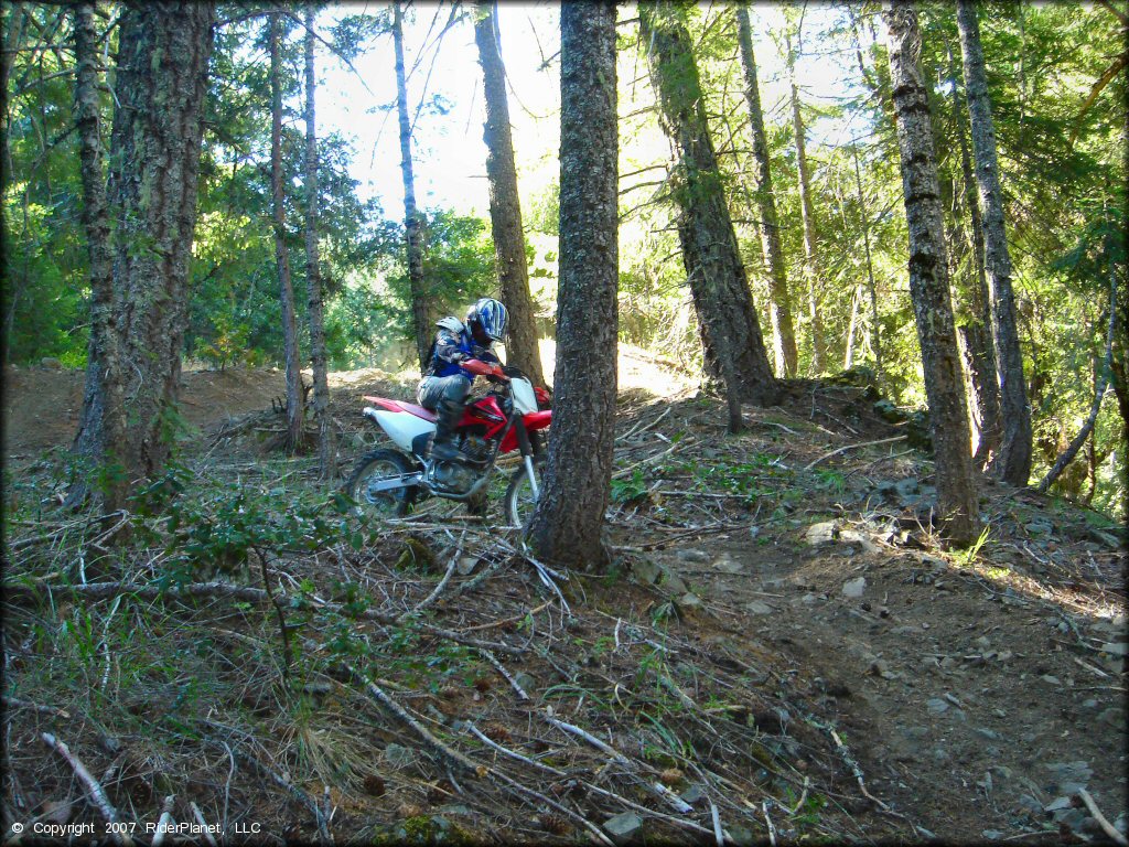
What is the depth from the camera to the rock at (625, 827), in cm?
307.8
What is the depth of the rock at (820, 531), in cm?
714.8
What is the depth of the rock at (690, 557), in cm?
712.1
